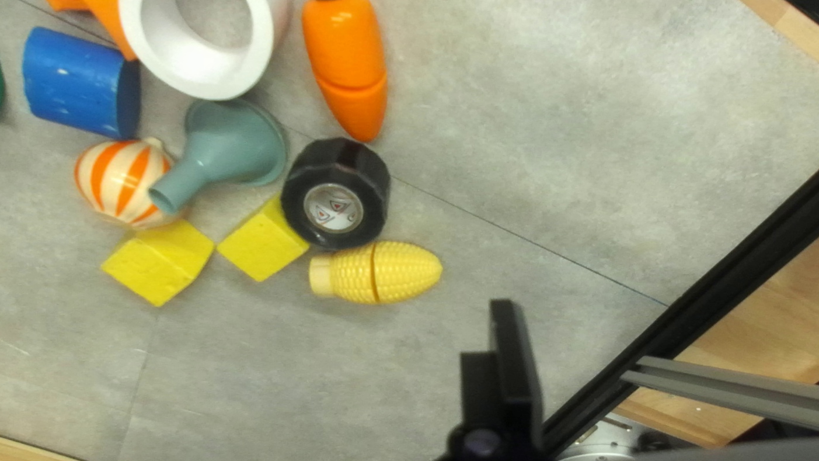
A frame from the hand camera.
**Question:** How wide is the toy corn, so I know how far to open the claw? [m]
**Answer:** ~0.036m

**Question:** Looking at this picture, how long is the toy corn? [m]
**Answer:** ~0.079m

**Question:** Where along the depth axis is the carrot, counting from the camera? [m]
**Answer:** ~0.279m

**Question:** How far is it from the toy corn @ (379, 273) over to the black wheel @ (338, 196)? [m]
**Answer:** ~0.053m

